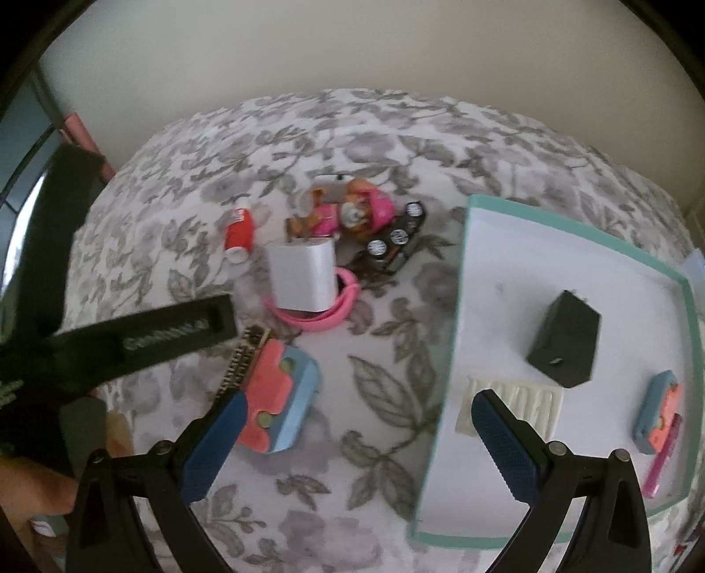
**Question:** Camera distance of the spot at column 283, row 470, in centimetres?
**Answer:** ~14.8 centimetres

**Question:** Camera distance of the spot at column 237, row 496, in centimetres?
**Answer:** ~14.2 centimetres

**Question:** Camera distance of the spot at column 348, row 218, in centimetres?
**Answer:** ~17.6 centimetres

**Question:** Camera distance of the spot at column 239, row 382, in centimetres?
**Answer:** ~16.1 centimetres

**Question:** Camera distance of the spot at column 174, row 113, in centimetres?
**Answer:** ~47.9 centimetres

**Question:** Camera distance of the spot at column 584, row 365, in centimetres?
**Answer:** ~11.7 centimetres

